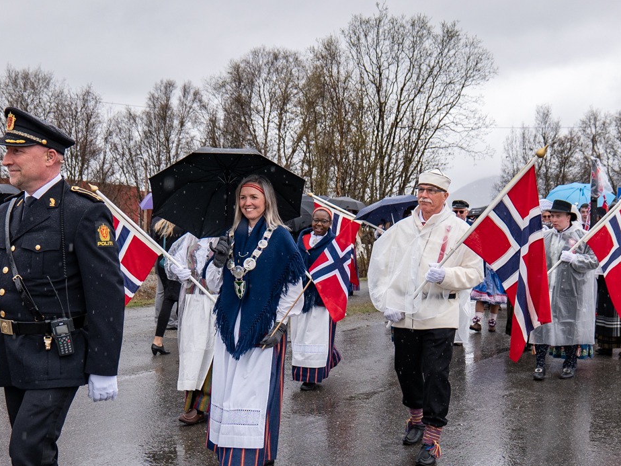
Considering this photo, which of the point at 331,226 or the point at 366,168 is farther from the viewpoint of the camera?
the point at 366,168

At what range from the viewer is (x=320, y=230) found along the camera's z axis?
7.62 meters

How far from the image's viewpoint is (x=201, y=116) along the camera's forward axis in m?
49.3

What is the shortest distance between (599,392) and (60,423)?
6.27 metres

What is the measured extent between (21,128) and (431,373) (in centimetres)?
337

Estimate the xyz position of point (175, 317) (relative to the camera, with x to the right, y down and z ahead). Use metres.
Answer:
(-2.17, 1.37, 12.87)

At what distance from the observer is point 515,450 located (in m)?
6.02

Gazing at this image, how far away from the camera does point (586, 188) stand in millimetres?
12983

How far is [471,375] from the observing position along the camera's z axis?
906 cm

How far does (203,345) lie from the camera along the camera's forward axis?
6538mm

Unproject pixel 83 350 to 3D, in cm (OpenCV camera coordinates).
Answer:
(-103, 54, 363)

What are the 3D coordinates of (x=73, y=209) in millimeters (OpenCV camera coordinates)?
(-1087, -105, 3695)

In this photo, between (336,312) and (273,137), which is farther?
(273,137)

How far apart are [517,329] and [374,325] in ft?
21.9

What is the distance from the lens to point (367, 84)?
35.2 meters

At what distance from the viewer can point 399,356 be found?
238 inches

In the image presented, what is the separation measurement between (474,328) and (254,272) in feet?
27.4

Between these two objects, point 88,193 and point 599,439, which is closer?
point 88,193

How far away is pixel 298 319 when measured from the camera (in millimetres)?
8403

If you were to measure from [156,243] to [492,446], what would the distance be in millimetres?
3208

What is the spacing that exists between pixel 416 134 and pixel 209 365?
29.6m

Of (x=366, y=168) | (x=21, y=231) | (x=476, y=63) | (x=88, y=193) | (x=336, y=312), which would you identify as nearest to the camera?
(x=21, y=231)

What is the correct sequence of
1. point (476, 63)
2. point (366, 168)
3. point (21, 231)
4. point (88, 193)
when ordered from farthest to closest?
point (476, 63) → point (366, 168) → point (88, 193) → point (21, 231)
